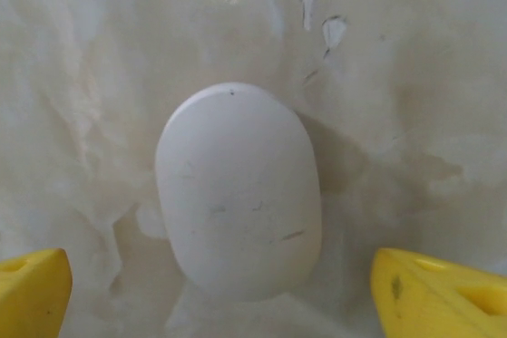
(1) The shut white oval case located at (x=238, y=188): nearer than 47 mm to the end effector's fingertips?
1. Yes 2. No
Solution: 1
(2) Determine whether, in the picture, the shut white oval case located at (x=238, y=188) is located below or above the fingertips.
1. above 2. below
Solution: 1
